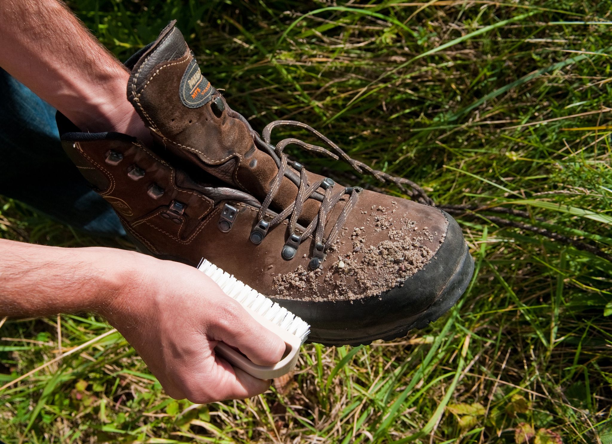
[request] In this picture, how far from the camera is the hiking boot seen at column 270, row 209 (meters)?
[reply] Estimated at 0.444 m.
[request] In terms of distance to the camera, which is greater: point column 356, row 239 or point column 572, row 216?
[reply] My answer is point column 572, row 216.
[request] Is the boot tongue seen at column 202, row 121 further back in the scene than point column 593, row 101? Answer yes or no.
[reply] no
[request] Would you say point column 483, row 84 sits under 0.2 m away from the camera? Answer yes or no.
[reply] no
